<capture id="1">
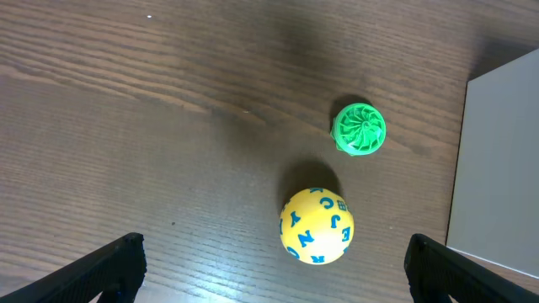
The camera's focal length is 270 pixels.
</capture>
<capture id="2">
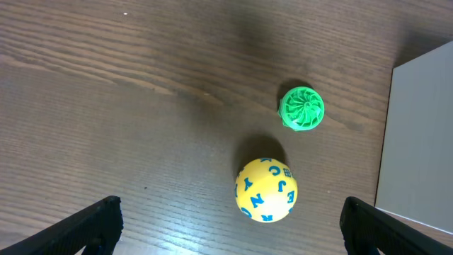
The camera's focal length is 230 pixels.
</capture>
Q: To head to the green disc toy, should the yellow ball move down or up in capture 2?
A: up
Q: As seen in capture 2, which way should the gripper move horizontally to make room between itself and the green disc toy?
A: left
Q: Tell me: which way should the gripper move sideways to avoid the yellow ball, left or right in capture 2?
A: left
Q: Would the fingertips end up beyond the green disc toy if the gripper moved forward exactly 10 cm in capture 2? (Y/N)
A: N.
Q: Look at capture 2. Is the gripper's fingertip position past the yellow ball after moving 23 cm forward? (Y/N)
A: Y.
